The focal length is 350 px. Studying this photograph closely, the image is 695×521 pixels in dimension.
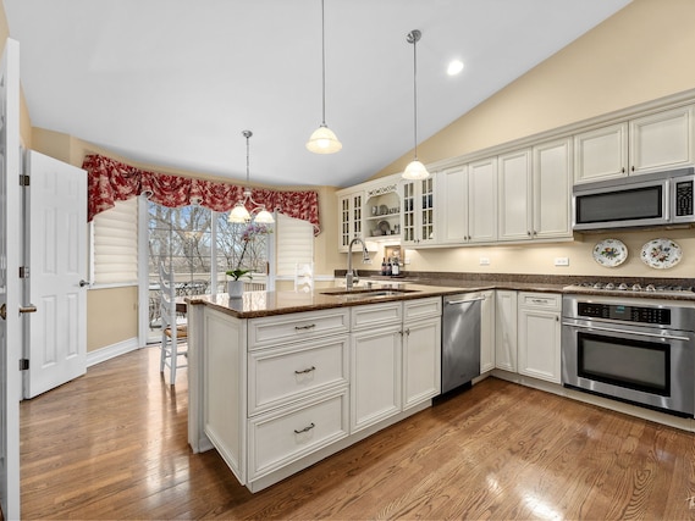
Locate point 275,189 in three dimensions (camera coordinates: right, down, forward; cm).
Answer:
(-110, -109, 537)

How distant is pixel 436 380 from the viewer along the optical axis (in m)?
2.61

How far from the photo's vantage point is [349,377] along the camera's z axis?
2.02 metres

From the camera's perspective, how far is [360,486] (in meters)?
1.74

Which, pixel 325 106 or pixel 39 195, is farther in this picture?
pixel 325 106

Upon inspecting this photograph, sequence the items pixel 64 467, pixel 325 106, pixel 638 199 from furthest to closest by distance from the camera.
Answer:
1. pixel 325 106
2. pixel 638 199
3. pixel 64 467

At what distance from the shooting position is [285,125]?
3.91 meters

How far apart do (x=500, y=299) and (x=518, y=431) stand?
1.24 m

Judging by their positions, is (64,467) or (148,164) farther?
(148,164)

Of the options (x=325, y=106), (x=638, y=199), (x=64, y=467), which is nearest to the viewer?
(x=64, y=467)

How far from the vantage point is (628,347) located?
8.04ft

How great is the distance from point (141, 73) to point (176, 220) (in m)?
2.09

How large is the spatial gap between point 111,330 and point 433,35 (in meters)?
4.51

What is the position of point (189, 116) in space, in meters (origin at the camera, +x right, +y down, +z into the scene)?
(-1.58, -1.45, 3.56)

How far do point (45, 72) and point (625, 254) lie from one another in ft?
16.5

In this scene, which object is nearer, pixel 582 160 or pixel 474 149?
pixel 582 160

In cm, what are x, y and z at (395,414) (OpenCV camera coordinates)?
(32, 103, 231)

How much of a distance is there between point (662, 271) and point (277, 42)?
3668 mm

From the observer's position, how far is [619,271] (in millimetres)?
2957

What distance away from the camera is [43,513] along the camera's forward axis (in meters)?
1.59

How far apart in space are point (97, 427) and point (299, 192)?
12.7 feet

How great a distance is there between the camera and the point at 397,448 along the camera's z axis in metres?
2.08

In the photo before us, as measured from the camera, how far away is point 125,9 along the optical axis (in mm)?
2402
